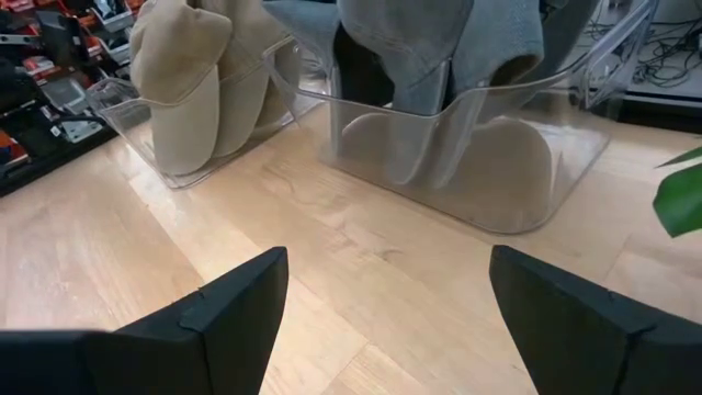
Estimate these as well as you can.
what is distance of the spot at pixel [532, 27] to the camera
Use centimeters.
Approx. 12.9 centimeters.

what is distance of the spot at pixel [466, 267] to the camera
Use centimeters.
Approx. 21.1 centimeters.

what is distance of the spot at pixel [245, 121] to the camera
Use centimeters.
Approx. 39.9 centimeters.

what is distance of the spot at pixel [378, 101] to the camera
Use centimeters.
Approx. 23.7 centimeters.

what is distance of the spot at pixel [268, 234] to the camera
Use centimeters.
Approx. 29.0 centimeters.

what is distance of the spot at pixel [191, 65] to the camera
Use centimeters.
Approx. 34.1 centimeters.

